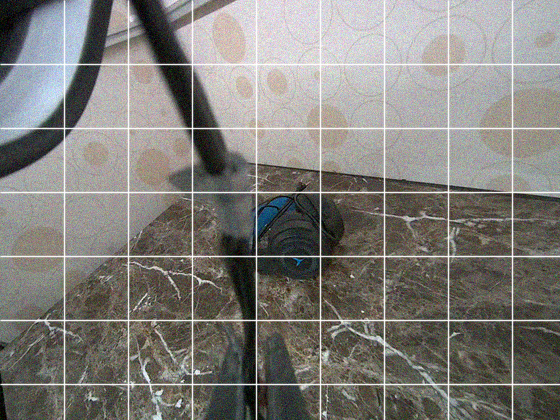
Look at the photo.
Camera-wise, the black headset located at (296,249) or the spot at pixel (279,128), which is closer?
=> The black headset located at (296,249).
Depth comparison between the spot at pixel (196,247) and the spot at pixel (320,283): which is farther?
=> The spot at pixel (196,247).
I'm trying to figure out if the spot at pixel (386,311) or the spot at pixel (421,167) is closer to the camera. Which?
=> The spot at pixel (386,311).
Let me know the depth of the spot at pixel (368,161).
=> Approx. 24.4 inches.
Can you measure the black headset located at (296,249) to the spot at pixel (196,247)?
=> Approx. 11.2 inches.
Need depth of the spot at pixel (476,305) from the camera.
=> Approx. 13.8 inches.
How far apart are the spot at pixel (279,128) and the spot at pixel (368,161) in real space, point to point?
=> Approx. 9.8 inches.
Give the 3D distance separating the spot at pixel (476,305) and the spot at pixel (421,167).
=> Approx. 11.3 inches.
